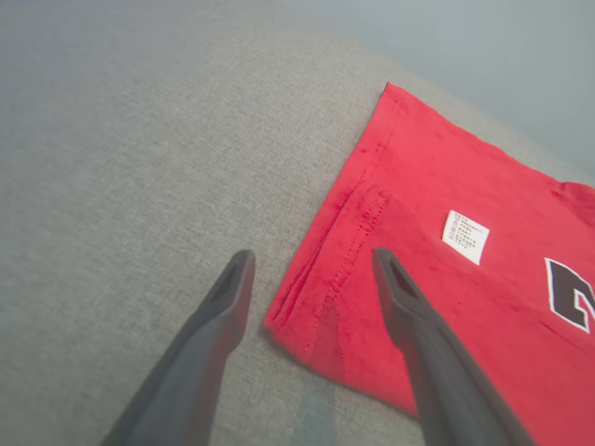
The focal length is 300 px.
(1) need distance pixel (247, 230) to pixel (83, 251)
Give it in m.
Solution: 0.064 m
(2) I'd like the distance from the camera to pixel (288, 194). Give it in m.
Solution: 0.159 m
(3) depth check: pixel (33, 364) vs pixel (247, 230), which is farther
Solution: pixel (247, 230)
